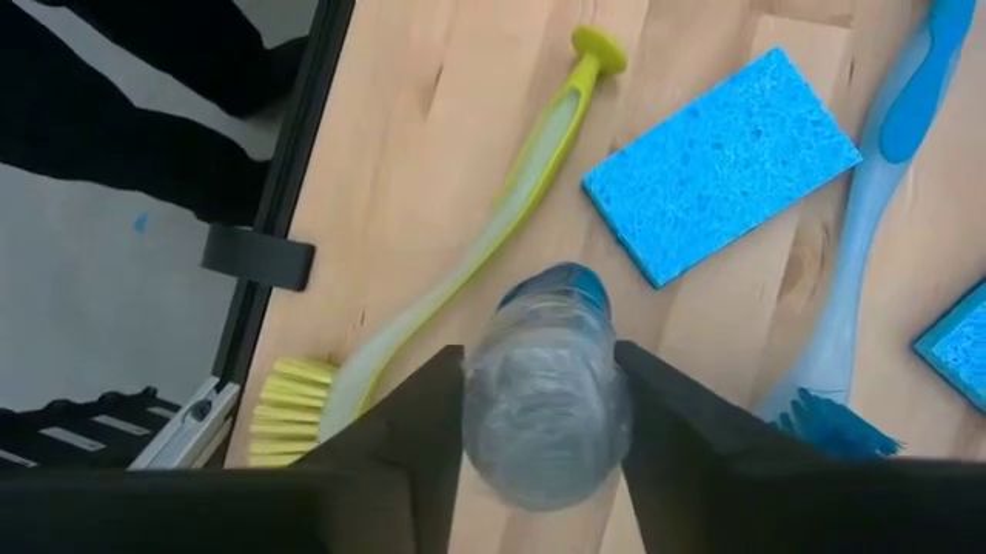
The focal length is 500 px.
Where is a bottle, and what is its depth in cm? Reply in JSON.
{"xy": [546, 408], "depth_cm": 8.3}
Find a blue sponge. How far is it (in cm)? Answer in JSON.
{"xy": [717, 170], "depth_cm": 22.1}
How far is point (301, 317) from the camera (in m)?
0.26
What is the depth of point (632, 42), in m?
0.24
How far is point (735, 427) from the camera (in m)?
0.07
